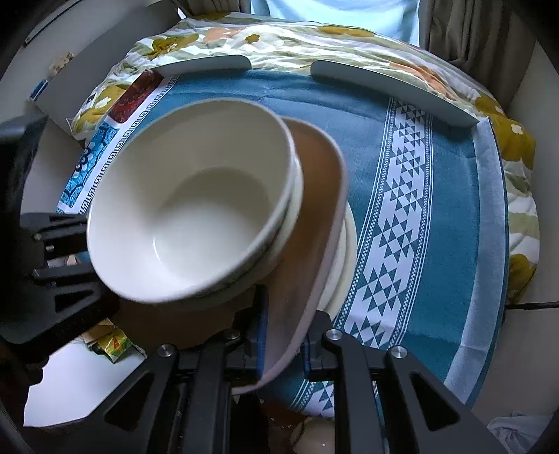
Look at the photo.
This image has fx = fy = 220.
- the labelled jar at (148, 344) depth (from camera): not found
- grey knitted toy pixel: not in this picture
- camera depth of the blue patterned cloth at (437, 210): 184 millimetres
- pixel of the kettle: can't see any kettle
- point (386, 324) camera distance: 162 millimetres
- point (147, 230) depth (from camera): 118 millimetres
